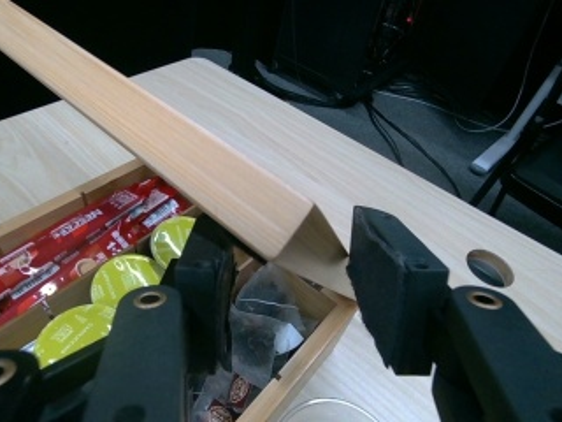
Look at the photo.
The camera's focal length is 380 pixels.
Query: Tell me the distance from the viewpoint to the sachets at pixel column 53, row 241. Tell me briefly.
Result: Approximately 26 cm.
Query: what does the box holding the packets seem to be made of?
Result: light-coloured wood
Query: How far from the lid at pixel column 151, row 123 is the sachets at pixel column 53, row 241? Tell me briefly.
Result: Straight line: 22 cm.
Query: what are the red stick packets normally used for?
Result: They're normally used for making a cup of instant coffee.
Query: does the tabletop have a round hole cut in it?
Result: Yes, there's a round hole in the tabletop on the right side.
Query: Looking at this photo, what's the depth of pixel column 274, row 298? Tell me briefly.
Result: It's about 27 cm away.
